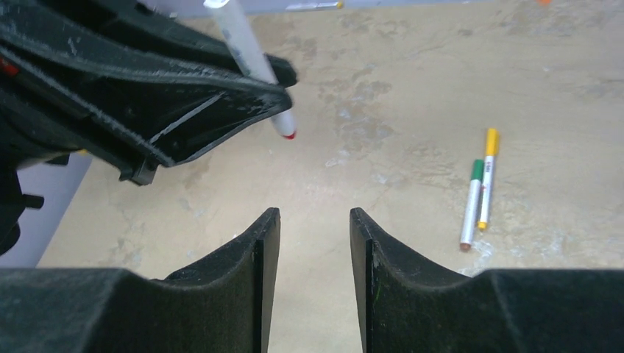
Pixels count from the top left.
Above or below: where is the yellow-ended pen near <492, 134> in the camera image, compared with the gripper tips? Above.
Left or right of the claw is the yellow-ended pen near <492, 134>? Right.
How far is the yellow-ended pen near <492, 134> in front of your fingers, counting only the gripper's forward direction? Roughly 23.6 cm.
